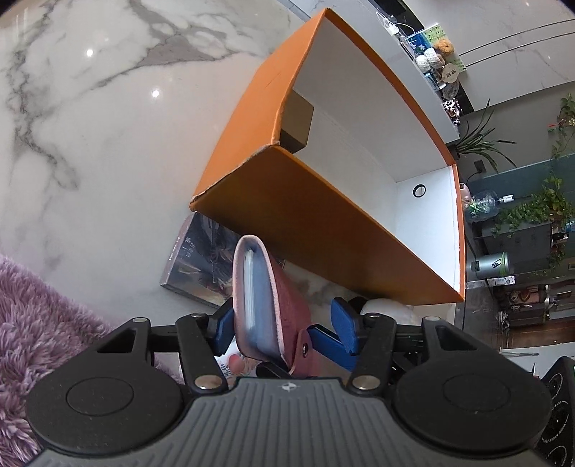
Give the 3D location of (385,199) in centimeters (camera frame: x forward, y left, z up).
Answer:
(38.8, -14.8, 6.1)

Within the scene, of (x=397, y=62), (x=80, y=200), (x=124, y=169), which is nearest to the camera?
(x=80, y=200)

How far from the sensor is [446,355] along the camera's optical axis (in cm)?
6.4

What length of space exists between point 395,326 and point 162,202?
17.7 centimetres

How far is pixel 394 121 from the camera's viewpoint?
312 millimetres

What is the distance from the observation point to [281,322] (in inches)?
5.00

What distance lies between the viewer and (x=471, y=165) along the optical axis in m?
1.998

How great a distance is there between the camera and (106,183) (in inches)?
6.29

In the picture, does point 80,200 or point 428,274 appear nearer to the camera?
point 80,200

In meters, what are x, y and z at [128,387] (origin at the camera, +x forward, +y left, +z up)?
(0.051, 0.040, -0.037)

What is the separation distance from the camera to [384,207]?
15.05 inches

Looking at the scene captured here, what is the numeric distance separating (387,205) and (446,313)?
0.330 m

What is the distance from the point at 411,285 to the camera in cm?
24.9

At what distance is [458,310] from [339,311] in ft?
7.063

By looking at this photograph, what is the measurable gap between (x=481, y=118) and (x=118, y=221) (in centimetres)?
231.4

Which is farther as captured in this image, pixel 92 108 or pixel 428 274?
pixel 428 274

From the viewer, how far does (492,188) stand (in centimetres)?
204.8

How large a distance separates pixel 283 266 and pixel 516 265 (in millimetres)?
3624

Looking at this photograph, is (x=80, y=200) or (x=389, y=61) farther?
(x=389, y=61)

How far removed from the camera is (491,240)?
7.600 feet

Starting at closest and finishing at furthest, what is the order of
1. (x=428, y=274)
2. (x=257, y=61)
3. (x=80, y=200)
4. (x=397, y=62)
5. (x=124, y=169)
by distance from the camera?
(x=80, y=200), (x=124, y=169), (x=428, y=274), (x=257, y=61), (x=397, y=62)

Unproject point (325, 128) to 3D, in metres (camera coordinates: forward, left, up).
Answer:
(0.323, -0.049, 0.143)

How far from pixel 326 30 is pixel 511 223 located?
2.861 m
